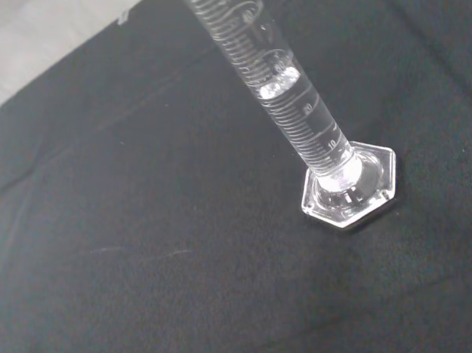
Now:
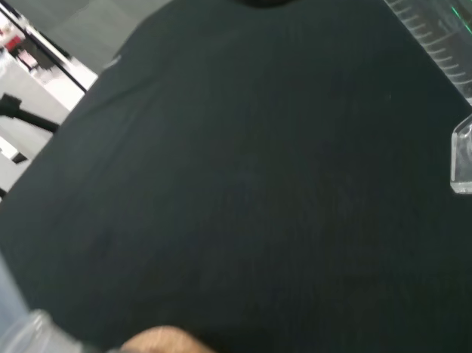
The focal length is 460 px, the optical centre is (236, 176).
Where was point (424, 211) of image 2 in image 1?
[357, 249]
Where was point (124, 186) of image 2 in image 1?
[36, 290]
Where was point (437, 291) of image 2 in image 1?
[391, 315]
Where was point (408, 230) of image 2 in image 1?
[349, 268]
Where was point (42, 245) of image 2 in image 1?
out of view
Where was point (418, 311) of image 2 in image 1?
[382, 337]
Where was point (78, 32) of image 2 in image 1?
out of view
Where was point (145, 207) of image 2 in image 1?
[71, 307]
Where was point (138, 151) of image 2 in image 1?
[41, 248]
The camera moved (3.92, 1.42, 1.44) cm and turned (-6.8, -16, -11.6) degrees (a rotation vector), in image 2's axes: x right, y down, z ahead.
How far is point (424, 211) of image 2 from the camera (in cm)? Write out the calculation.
Match in image 1: (357, 249)
Lens distortion: small
With the camera's turn undone = (357, 249) rotated by (6.8, 16, 11.6) degrees = (491, 238)
Parallax in x = 491 − 424 = 67 px
Pixels from centre = 491 − 236 = 255 px
Depth = (focal length × move right − pixels from centre × move ahead) ÷ parallax = (460 × 3.92 − 255 × 1.44) ÷ 67 = (1803.2 − 367.2) ÷ 67 = 1436 ÷ 67 = 21.4 cm
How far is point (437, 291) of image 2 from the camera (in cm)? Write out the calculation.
Match in image 1: (391, 315)
Lens distortion: small
With the camera's turn undone = (391, 315) rotated by (6.8, 16, 11.6) degrees = (513, 317)
Parallax in x = 513 − 437 = 76 px
Pixels from centre = 513 − 236 = 277 px
Depth = (focal length × move right − pixels from centre × move ahead) ÷ parallax = (460 × 3.92 − 277 × 1.44) ÷ 76 = (1803.2 − 398.88) ÷ 76 = 1404.32 ÷ 76 = 18.5 cm
